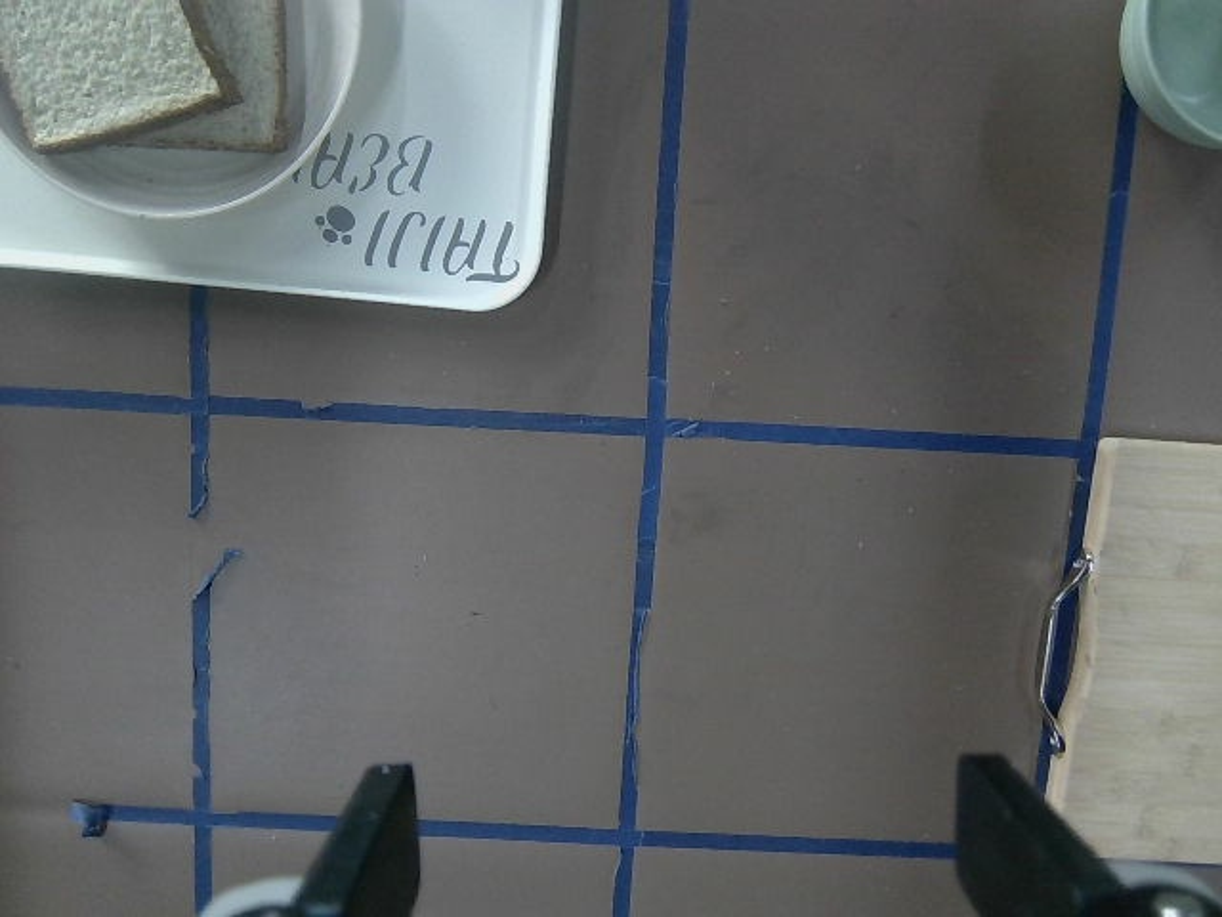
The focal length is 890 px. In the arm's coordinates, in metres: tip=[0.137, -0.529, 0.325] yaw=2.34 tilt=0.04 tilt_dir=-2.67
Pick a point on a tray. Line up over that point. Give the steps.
Tray: pixel (476, 113)
Where the gripper would land: (632, 517)
Gap right in the picture ≈ -0.076 m
Gap up in the picture ≈ 0.214 m
Picture right, in the arm's axes = (cos(yaw), sin(yaw)) = (cos(2.34), sin(2.34)) = (-0.696, 0.718)
Picture up, in the arm's axes = (-sin(yaw), cos(yaw)) = (-0.718, -0.696)
Move = gap right * picture right + gap up * picture up = -0.076 * (-0.696, 0.718) + 0.214 * (-0.718, -0.696) = (-0.101, -0.204) m
New position = tip + move = (0.137, -0.529) + (-0.101, -0.204) = (0.036, -0.733) m
Length of the move = sqrt((-0.101)^2 + (-0.204)^2) = 0.228 m
Lined up to begin with (within 0.02 m)? 0.228 >= 0.02, so no
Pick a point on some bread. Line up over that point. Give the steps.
Bread: pixel (107, 67)
Where the gripper would land: (632, 517)
Gap right in the picture ≈ -0.248 m
Gap up in the picture ≈ 0.231 m
Picture right, in the arm's axes = (cos(yaw), sin(yaw)) = (cos(2.34), sin(2.34)) = (-0.696, 0.718)
Picture up, in the arm's axes = (-sin(yaw), cos(yaw)) = (-0.718, -0.696)
Move = gap right * picture right + gap up * picture up = -0.248 * (-0.696, 0.718) + 0.231 * (-0.718, -0.696) = (0.007, -0.339) m
New position = tip + move = (0.137, -0.529) + (0.007, -0.339) = (0.144, -0.868) m
Length of the move = sqrt(0.007^2 + (-0.339)^2) = 0.339 m
Lined up to begin with (within 0.02 m)? 0.339 >= 0.02, so no
